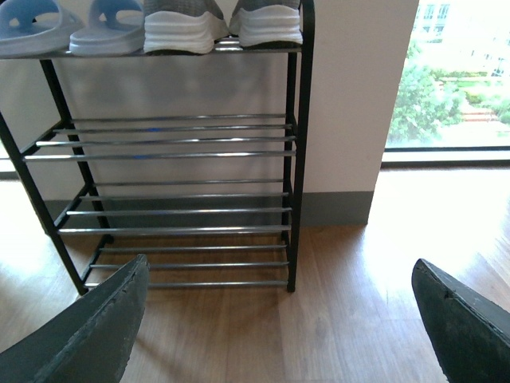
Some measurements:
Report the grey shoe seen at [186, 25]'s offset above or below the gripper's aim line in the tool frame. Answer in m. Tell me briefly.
You'd move 0.056 meters up.

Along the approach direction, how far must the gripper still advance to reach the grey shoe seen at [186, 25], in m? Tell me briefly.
Still 0.359 meters.

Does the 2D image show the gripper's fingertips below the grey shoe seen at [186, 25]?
Yes.

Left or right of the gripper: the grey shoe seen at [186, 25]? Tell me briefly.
Confirmed: left.

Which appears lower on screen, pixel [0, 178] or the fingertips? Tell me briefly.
In the camera image, the fingertips appear lower than pixel [0, 178].

